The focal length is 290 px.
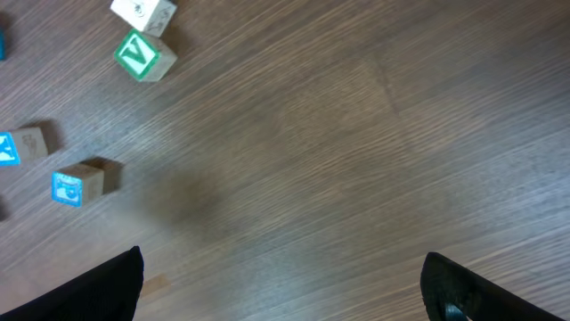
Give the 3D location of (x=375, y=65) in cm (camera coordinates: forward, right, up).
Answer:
(23.8, 7.7, 7.8)

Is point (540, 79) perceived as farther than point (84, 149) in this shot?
No

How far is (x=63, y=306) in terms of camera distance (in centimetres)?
6.2

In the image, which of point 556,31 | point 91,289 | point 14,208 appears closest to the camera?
point 91,289

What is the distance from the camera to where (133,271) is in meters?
0.09

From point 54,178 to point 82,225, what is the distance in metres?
0.07

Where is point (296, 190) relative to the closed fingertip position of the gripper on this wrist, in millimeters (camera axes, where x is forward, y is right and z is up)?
(180, 13, 6)

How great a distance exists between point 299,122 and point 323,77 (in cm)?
4.4

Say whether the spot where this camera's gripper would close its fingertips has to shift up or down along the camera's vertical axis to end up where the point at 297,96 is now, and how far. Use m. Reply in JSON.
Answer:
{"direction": "up", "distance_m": 0.089}

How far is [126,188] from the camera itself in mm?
291

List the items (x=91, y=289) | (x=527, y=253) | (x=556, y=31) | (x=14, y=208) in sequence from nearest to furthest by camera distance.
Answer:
(x=91, y=289) < (x=556, y=31) < (x=527, y=253) < (x=14, y=208)

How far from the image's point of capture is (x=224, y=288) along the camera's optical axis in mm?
312

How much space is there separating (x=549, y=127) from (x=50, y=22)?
0.44 m

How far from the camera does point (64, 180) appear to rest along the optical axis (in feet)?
0.85

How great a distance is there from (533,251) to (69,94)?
18.16 inches

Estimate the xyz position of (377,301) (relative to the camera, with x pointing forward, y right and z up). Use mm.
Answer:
(299, 99, -148)

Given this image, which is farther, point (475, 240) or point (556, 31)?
point (475, 240)

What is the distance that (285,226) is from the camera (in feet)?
0.94

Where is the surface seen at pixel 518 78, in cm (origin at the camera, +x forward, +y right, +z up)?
(23.1, 19.1, 6.5)

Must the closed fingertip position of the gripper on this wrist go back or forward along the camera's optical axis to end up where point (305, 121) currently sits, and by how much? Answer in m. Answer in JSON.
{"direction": "forward", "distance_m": 0.162}

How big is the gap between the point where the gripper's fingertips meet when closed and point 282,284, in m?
0.23

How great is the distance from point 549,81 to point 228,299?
35.8 cm

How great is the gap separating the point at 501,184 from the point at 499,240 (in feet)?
0.18

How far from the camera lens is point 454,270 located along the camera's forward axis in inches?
3.07

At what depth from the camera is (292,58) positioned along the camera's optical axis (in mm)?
243

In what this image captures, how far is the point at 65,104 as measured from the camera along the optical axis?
0.897 ft
